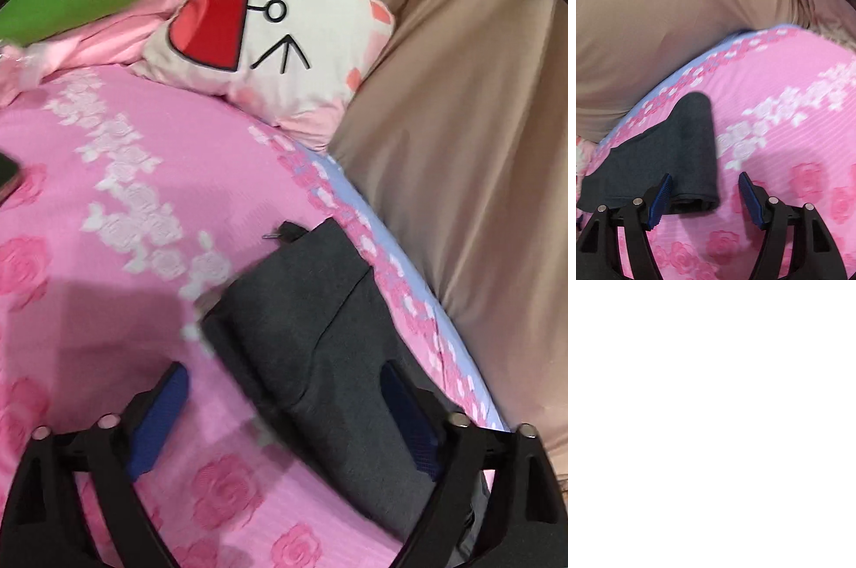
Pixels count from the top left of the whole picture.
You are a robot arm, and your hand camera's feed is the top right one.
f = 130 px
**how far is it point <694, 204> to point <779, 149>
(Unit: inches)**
It's about 4.0 inches.

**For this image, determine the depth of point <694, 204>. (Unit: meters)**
0.122 meters or so.

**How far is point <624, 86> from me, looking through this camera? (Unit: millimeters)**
Roughly 374 millimeters from the viewpoint.

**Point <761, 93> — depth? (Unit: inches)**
6.9 inches from the camera.

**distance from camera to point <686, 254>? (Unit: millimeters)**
It's about 99 millimeters away.

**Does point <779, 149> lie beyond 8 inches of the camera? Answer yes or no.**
no

